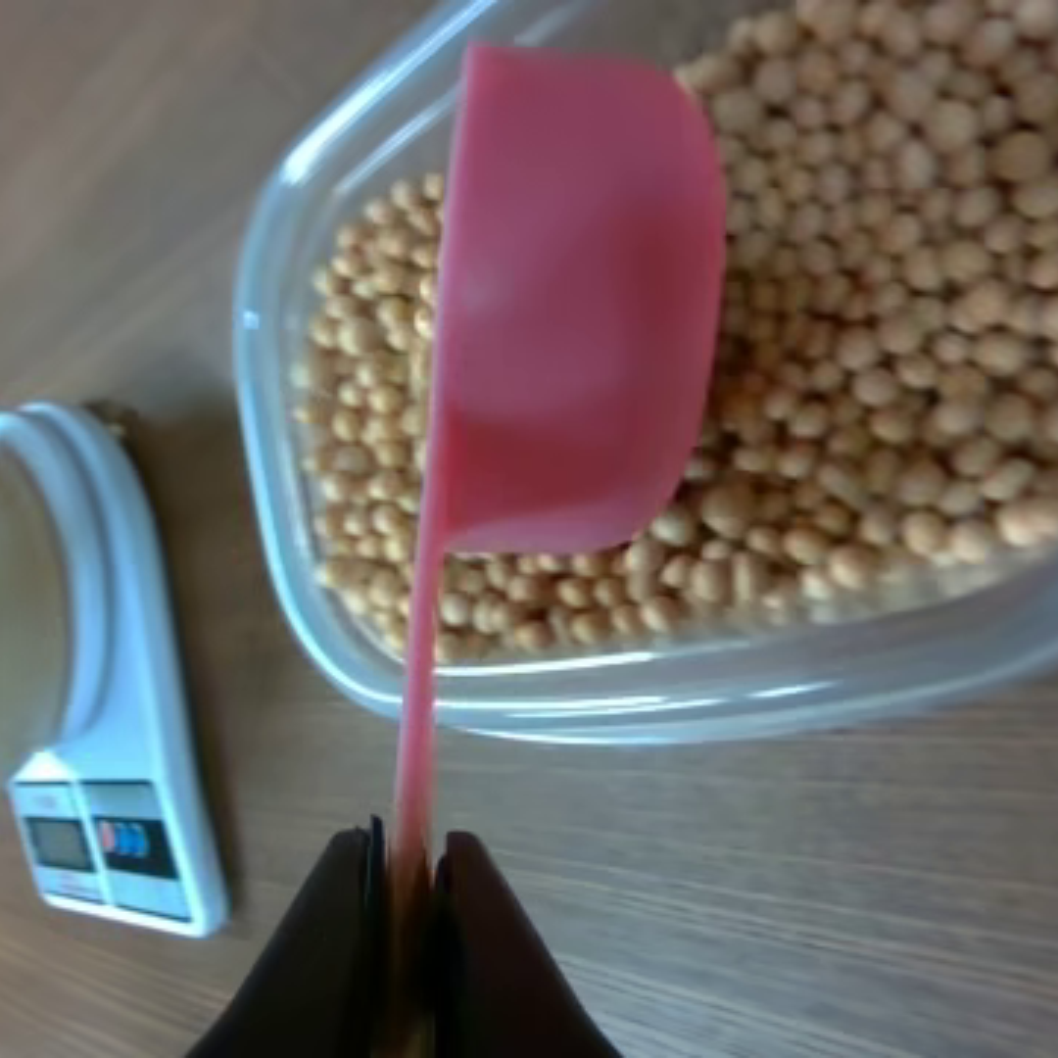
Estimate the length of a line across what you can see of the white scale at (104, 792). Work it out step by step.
True span: about 21.3 cm
Opposite edges: (34, 407), (133, 924)
Span in pixels = sqrt((133 - 34)^2 + (924 - 407)^2) = 526 px
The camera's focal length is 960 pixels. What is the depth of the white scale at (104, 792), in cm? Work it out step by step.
Depth = focal length * true span / span in pixels = 960 * 21.3 / 526 = 38.9 cm
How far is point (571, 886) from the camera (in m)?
0.24
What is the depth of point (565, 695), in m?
0.15
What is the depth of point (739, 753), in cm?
20.5
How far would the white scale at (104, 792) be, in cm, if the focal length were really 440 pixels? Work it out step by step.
Depth = focal length * true span / span in pixels = 440 * 21.3 / 526 = 17.8 cm
